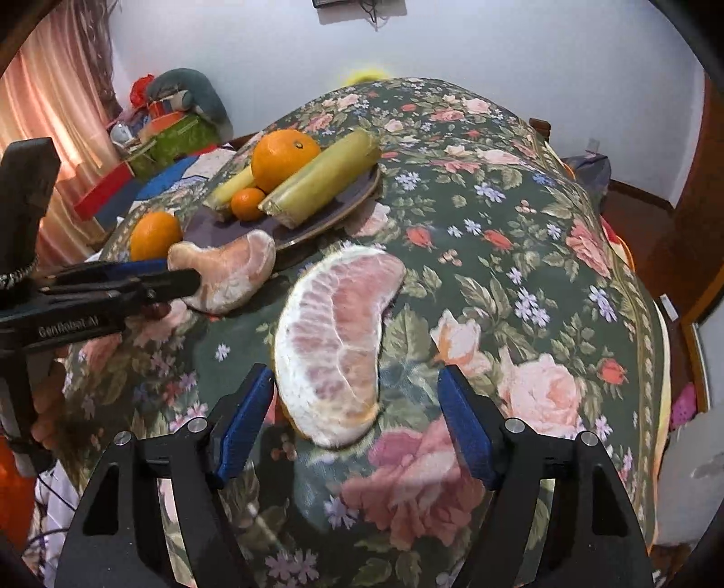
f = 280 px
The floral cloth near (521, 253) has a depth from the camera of 0.176 m.
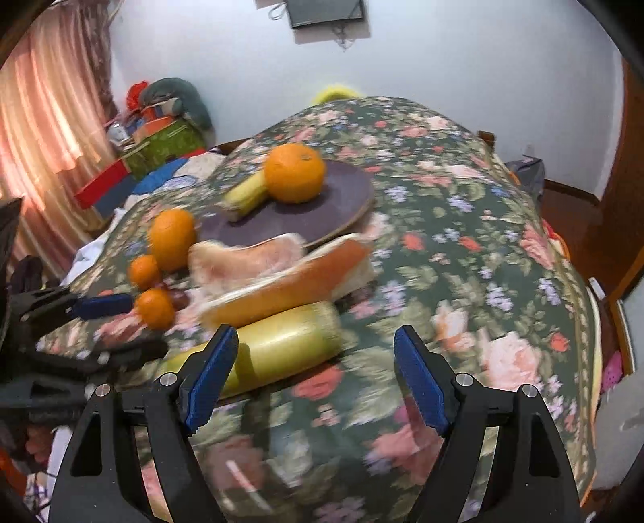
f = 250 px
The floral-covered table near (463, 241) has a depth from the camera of 0.200 m.
